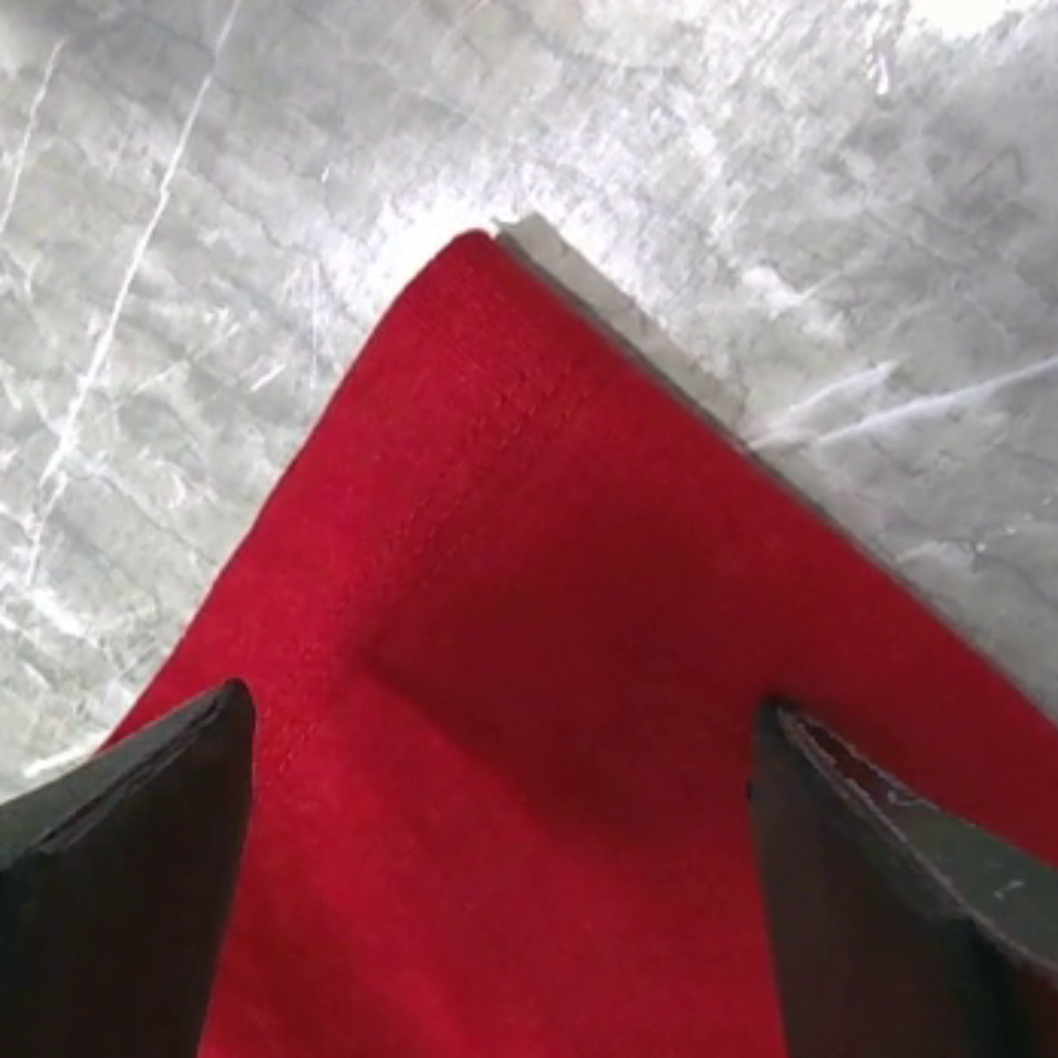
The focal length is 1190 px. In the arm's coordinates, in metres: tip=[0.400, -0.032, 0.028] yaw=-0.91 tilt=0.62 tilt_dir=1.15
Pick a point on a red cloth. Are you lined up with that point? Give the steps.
Red cloth: pixel (512, 606)
Going straight down, the gripper lands at: (533, 683)
Error right in the picture ≈ -0.003 m
Error up in the picture ≈ 0.010 m
Picture right, in the arm's axes = (cos(yaw), sin(yaw)) = (cos(-0.91), sin(-0.91)) = (0.614, -0.790)
Picture up, in the arm's axes = (-sin(yaw), cos(yaw)) = (0.790, 0.614)
Move = error right × picture right + error up × picture up = -0.003 × (0.614, -0.790) + 0.010 × (0.790, 0.614) = (0.006, 0.009) m
Target = tip + move = (0.400, -0.032) + (0.006, 0.009) = (0.406, -0.023) m
Distance to move = √(0.006² + 0.009²) = 0.011 m
Lined up (within 0.02 m)? 0.011 < 0.02, so yes
